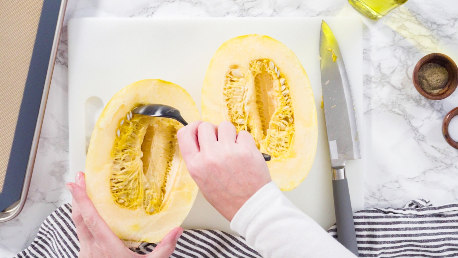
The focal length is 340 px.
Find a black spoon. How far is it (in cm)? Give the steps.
Pixel: (169, 115)
Opposite edges: (139, 107), (269, 155)
Span in the image = √((269 − 139)² + (155 − 107)²) = 139 px
True span ≈ 16.2 cm
Depth = focal length × true span / span in the image = 340 × 16.2 / 139 = 39.6 cm
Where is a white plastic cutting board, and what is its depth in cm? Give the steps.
Pixel: (187, 68)
Opposite edges: (68, 52), (361, 120)
Span in the image = √((361 − 68)² + (120 − 52)²) = 301 px
True span ≈ 44.6 cm
Depth = focal length × true span / span in the image = 340 × 44.6 / 301 = 50.4 cm
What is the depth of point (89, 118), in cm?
50.2
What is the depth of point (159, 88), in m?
0.410
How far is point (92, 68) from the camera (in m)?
0.494
